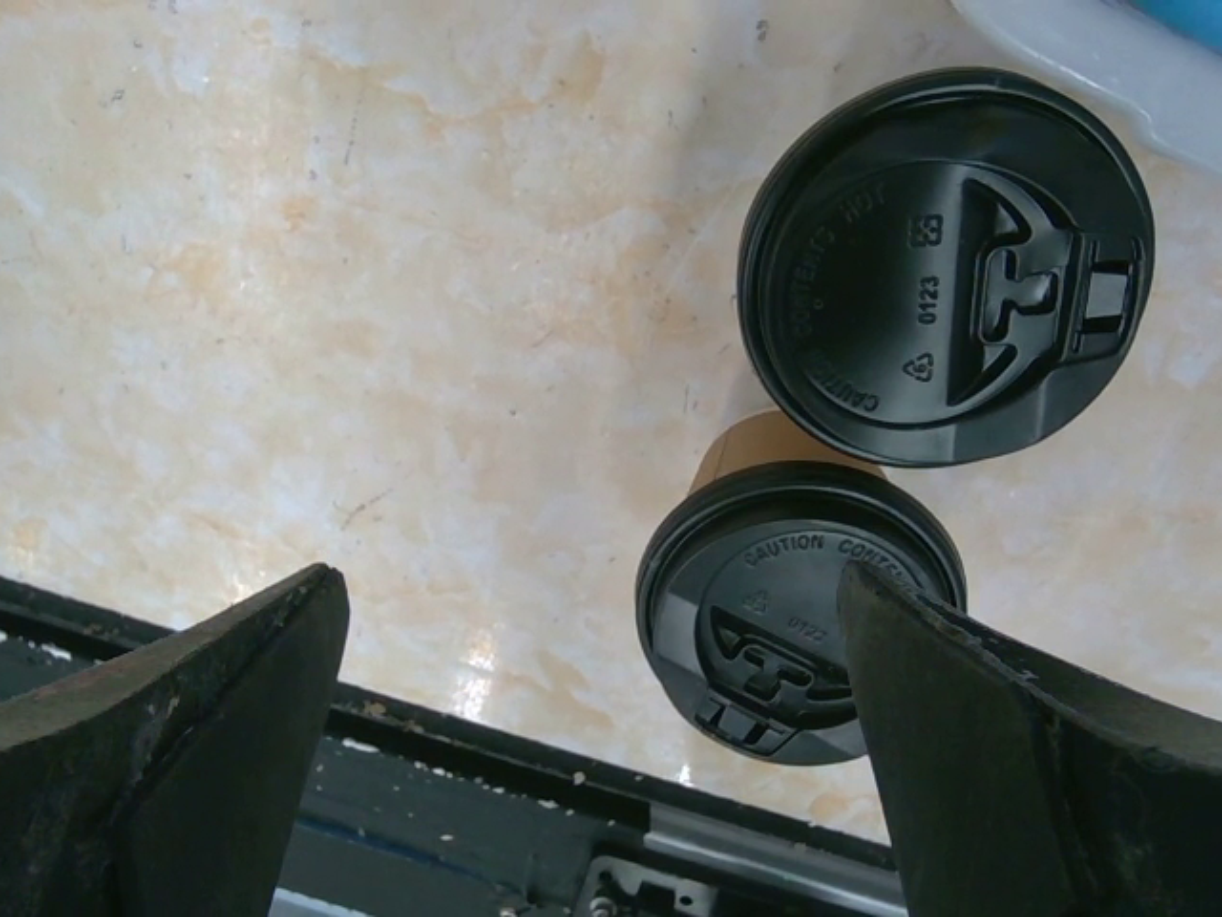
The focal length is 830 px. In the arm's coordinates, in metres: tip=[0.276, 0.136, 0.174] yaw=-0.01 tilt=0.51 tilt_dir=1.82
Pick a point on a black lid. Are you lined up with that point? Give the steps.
Black lid: at (948, 262)
Where the gripper would land: (661, 358)
Offset right in the image ≈ 0.067 m
Offset up in the image ≈ 0.051 m
Image right, in the arm's axes = (cos(yaw), sin(yaw)) = (cos(-0.01), sin(-0.01)) = (1.000, -0.010)
Image up, in the arm's axes = (-sin(yaw), cos(yaw)) = (0.010, 1.000)
Move = offset right × image right + offset up × image up = 0.067 × (1.000, -0.010) + 0.051 × (0.010, 1.000) = (0.068, 0.050) m
Goal = tip + move = (0.276, 0.136) + (0.068, 0.050) = (0.344, 0.186) m
Distance to move = √(0.068² + 0.050²) = 0.084 m
Lined up (within 0.02 m)? 0.084 ≥ 0.02, so no
